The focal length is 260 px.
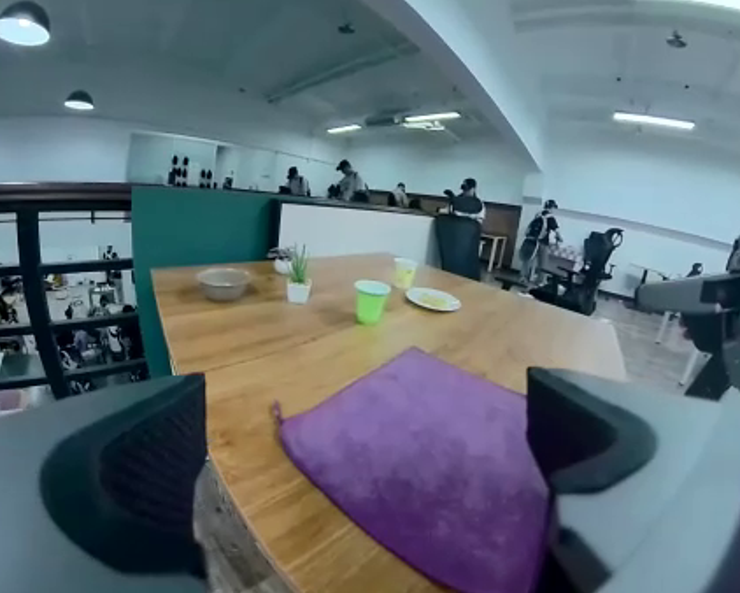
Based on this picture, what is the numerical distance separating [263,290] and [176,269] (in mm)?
277

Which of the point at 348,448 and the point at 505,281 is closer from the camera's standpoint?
the point at 348,448

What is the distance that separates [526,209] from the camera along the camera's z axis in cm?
455.7

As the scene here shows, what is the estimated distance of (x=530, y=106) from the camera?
108.18 inches

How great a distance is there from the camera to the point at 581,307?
1.913 metres

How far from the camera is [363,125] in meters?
4.702

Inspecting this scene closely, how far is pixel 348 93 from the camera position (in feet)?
13.277

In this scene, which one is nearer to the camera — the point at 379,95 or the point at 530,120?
the point at 530,120

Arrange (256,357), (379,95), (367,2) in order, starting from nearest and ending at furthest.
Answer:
(256,357) → (367,2) → (379,95)

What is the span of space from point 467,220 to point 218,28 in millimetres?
4101

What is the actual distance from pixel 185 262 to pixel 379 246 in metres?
0.840

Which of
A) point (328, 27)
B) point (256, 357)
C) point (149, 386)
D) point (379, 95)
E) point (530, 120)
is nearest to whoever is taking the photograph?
point (149, 386)

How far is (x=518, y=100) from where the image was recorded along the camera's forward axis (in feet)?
7.744

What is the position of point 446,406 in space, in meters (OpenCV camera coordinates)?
(0.103, 0.153, 0.353)

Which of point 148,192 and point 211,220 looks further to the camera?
point 211,220

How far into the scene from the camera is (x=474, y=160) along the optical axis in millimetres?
4850

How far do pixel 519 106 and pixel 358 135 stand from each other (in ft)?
11.929

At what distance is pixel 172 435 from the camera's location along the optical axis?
75 mm

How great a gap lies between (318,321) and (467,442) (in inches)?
13.58

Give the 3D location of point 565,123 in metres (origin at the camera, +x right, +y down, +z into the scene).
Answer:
(3.710, -3.069, 3.566)

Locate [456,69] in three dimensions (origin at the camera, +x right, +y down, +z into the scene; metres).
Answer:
(0.656, -1.648, 1.447)

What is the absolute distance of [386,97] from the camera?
4.054m

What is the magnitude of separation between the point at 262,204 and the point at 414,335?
0.654m
